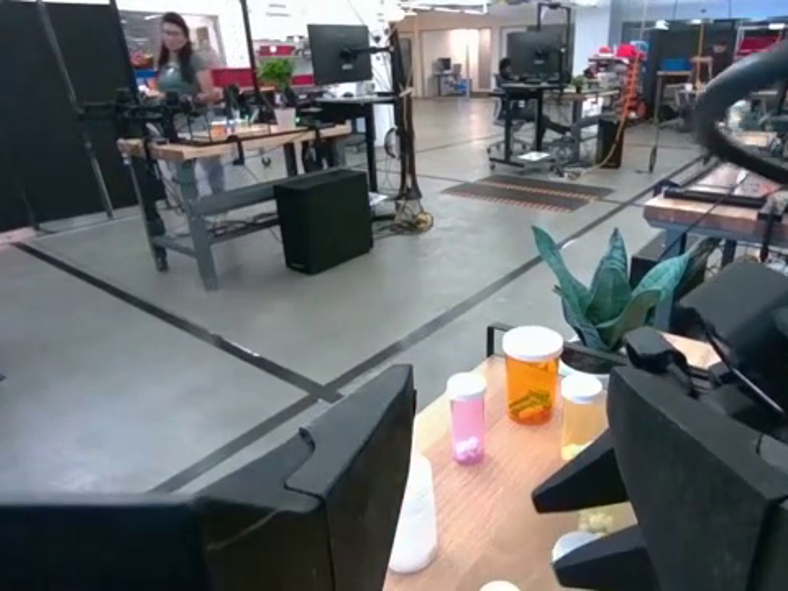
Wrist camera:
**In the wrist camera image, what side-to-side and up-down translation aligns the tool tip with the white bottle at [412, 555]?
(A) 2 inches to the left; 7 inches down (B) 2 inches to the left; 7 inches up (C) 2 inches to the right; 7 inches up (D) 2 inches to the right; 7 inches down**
(A) 2 inches to the left; 7 inches down

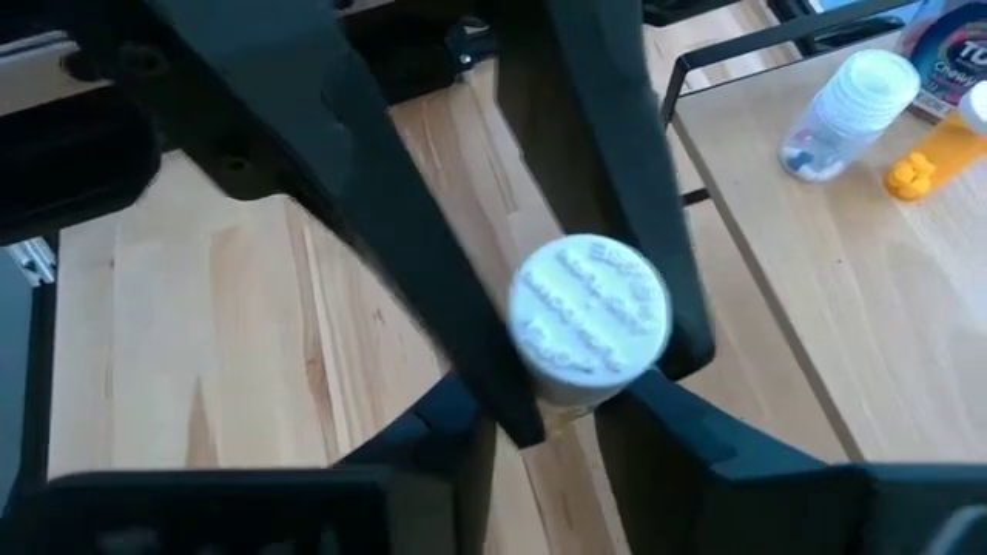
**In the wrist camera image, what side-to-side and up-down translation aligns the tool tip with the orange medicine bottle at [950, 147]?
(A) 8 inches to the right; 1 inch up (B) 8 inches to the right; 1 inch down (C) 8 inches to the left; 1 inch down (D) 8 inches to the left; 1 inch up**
(A) 8 inches to the right; 1 inch up

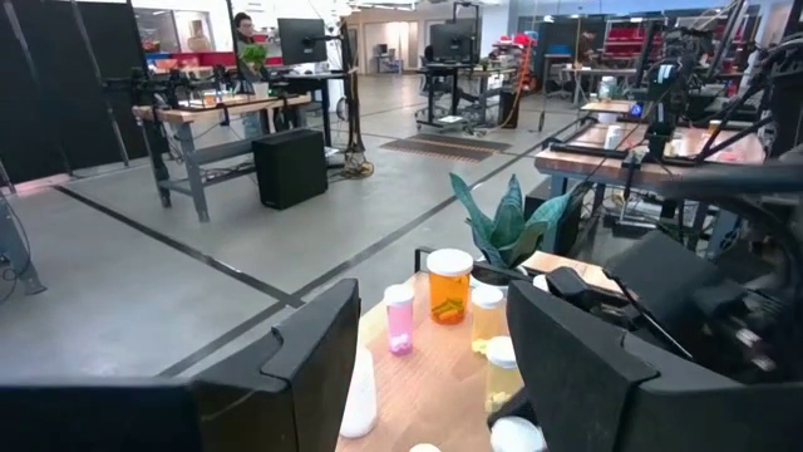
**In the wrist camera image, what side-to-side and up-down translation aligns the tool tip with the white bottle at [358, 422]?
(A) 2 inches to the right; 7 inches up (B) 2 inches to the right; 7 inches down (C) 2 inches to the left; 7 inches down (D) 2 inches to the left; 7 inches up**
(C) 2 inches to the left; 7 inches down

